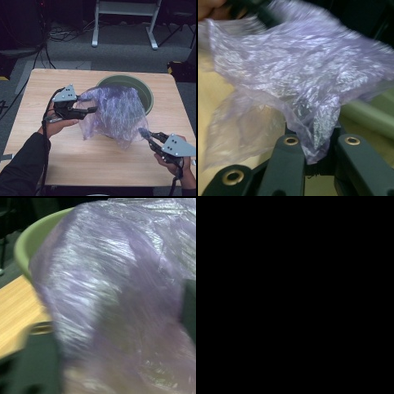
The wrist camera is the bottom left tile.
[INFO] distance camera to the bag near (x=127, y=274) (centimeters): 9.0
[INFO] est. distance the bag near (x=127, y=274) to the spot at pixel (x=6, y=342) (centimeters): 33.0
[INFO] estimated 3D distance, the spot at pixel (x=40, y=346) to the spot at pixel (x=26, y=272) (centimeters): 9.1
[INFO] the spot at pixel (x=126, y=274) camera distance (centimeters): 9.0
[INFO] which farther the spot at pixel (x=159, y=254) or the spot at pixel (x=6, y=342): spot at pixel (x=6, y=342)
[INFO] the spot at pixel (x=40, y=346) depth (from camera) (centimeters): 6.6
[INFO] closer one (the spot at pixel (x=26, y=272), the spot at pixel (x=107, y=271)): spot at pixel (x=107, y=271)
